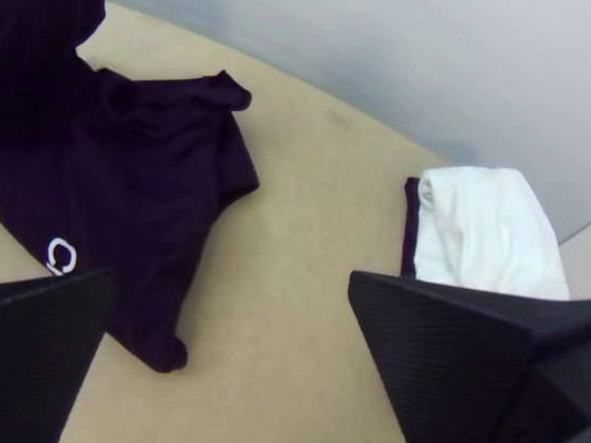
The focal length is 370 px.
For the surface at <228, 149> and the surface at <191, 70>, whose distance to the camera is larger?
Answer:
The surface at <191, 70>
Quick one: depth of the t-shirt at <135, 187> (cm)? Roughly is fine.
Answer:
28cm
Can you tell if the surface at <292, 251> is closer to the camera than the surface at <263, 127>? Reply YES or NO.
Answer:
YES
Tell me if the surface at <207, 20> is beyond 20cm from the camera. Reply YES or NO.
Answer:
YES
Please report the distance between the lens and the surface at <511, 292>. Give it in cm. Roughly is fine.
Answer:
29cm
Let me know the depth of the surface at <524, 140>. Give it in cm. Roughly is fine.
Answer:
55cm
